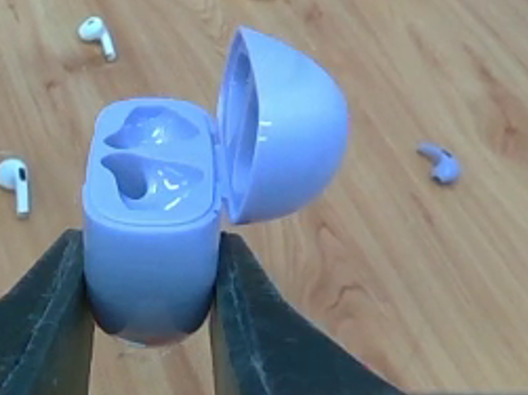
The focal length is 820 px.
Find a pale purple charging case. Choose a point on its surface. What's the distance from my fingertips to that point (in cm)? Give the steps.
Where the fingertips would meet: pixel (153, 253), depth ≈ 14.9 cm
Pale purple charging case: pixel (169, 167), depth ≈ 12.7 cm
Forward = object depth - fingertip depth = 12.7 - 14.9 = -2.2 cm
Right of the fingertips ≈ 0.3 cm
Down from the fingertips ≈ -1.6 cm
Distance = √(forward² + right² + down²) = √((-2.2)² + 0.3² + (-1.6)²) = 2.7 cm
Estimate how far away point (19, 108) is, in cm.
46.0
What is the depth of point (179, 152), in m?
0.130
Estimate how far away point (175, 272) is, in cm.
11.6
